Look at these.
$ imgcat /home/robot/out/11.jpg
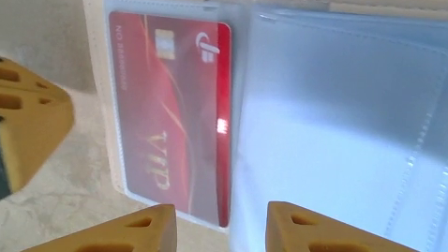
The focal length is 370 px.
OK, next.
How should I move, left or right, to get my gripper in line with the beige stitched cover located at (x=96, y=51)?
left
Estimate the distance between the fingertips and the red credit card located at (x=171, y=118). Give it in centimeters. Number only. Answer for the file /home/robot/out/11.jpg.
6.4
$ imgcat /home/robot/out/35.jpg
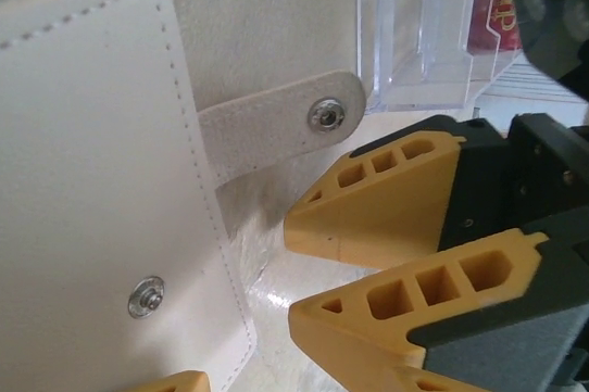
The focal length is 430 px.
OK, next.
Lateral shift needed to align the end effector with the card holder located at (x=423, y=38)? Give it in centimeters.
right by 7.8
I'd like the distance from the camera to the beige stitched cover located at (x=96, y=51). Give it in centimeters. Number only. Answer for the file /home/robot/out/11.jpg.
17.2
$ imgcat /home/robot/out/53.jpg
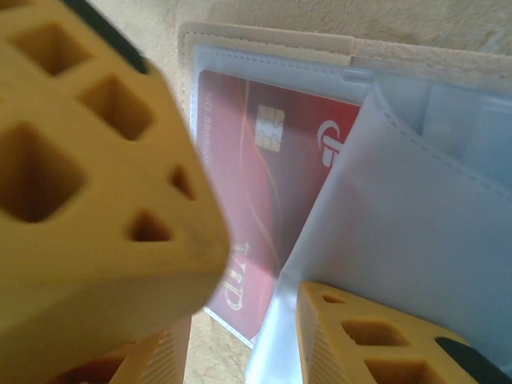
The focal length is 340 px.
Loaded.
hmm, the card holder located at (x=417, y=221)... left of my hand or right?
right
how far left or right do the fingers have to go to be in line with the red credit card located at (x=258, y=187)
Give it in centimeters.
right by 0.4
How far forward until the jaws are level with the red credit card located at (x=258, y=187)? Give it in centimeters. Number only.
1.9
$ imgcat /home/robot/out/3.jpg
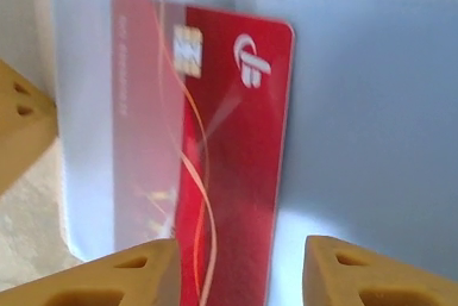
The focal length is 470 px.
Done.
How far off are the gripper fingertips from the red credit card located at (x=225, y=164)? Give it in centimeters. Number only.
2.3
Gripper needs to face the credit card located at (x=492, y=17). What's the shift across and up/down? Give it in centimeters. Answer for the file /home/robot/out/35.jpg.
right by 10.6 and up by 7.6
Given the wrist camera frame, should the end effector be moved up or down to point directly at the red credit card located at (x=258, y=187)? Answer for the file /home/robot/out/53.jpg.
up
